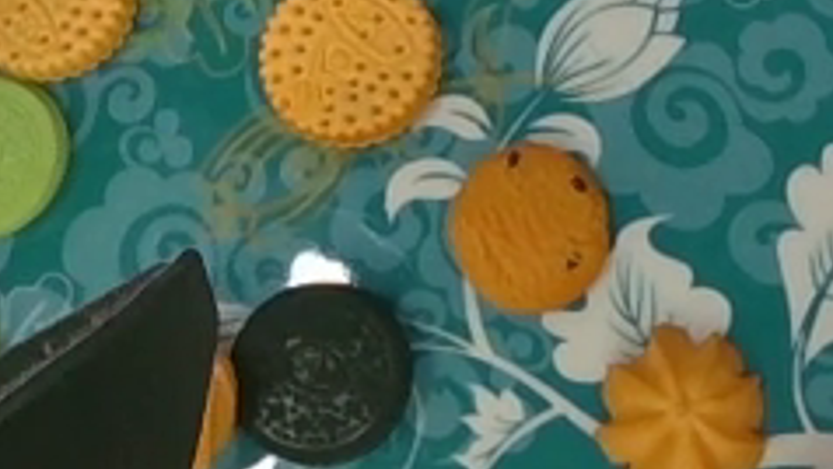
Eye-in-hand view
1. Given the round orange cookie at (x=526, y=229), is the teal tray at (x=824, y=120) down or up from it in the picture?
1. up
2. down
1
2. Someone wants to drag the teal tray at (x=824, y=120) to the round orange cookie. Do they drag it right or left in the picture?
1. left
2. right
1
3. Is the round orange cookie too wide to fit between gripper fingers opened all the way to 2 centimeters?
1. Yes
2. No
1
